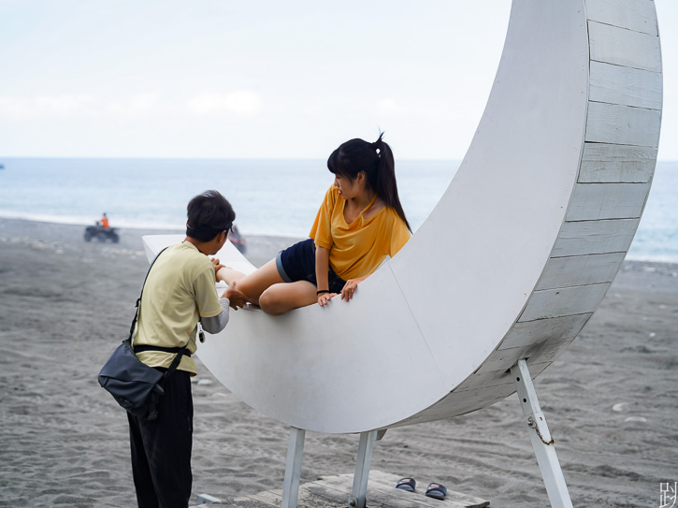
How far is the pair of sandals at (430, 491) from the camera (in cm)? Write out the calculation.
Endpoints: (397, 481), (447, 494)
Physical size ≈ 28.7 cm
Size in pixels = sqrt((447 - 397)^2 + (494 - 481)^2) = 52 px
Focal length ≈ 680 px
Depth = focal length * physical size / size in pixels = 680 * 28.7 / 52 = 375.3 cm
